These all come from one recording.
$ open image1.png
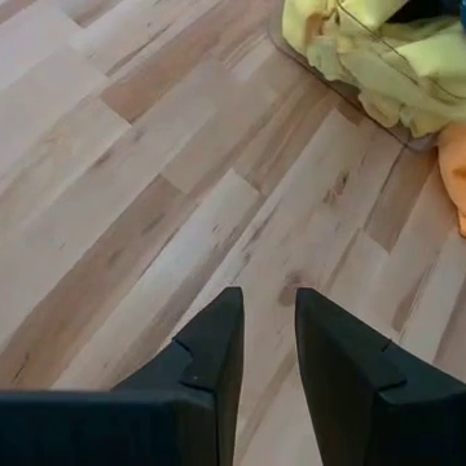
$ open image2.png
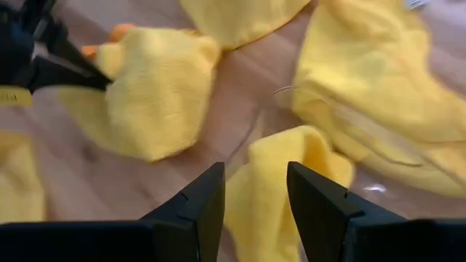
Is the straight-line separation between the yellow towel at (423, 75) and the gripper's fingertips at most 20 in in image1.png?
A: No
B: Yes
B
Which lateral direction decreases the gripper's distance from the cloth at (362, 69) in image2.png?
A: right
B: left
A
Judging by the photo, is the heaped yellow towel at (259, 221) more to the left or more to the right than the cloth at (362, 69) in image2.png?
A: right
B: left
B
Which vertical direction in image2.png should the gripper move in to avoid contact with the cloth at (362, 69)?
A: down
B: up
A
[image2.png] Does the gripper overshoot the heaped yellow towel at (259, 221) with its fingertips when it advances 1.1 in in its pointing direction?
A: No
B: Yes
A
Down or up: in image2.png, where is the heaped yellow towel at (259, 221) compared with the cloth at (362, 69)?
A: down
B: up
A
